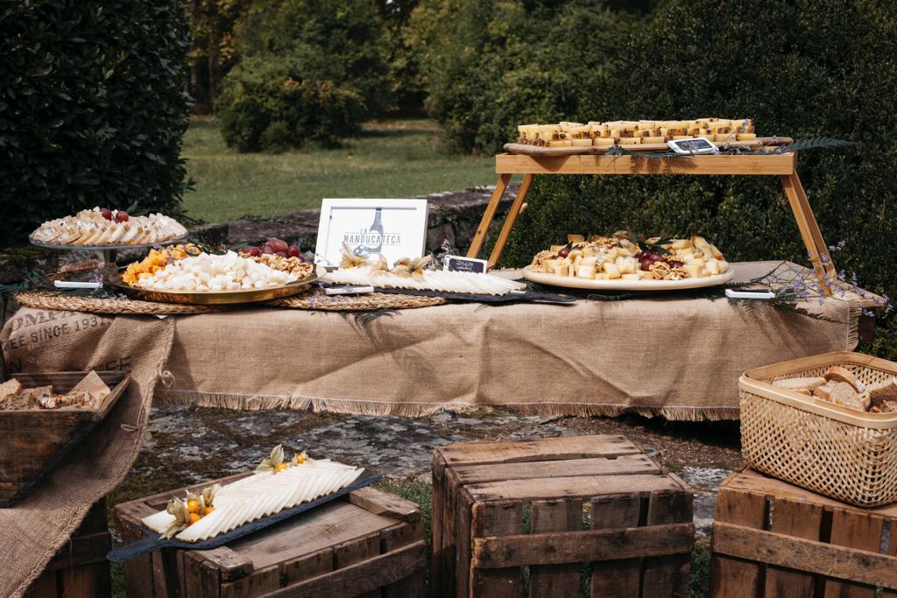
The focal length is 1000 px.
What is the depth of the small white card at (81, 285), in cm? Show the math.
Opposite edges: (53, 284), (103, 286)
Real span ≈ 18.0 cm
Span in the image = √((103 − 53)² + (286 − 284)²) = 50 px
Distance = focal length × real span ÷ span in the image = 1000 × 18.0 ÷ 50 = 360.0 cm
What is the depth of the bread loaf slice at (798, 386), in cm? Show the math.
Opposite edges: (771, 384), (826, 382)
Real span ≈ 16.6 cm
Span in the image = √((826 − 771)² + (384 − 382)²) = 55 px
Distance = focal length × real span ÷ span in the image = 1000 × 16.6 ÷ 55 = 301.8 cm
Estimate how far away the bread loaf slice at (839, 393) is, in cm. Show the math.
Opposite edges: (813, 391), (865, 407)
Real span ≈ 15.8 cm
Span in the image = √((865 − 813)² + (407 − 391)²) = 54 px
Distance = focal length × real span ÷ span in the image = 1000 × 15.8 ÷ 54 = 292.6 cm
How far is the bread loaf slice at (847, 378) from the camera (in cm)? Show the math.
Opposite edges: (824, 372), (865, 388)
Real span ≈ 13.3 cm
Span in the image = √((865 − 824)² + (388 − 372)²) = 44 px
Distance = focal length × real span ÷ span in the image = 1000 × 13.3 ÷ 44 = 302.3 cm
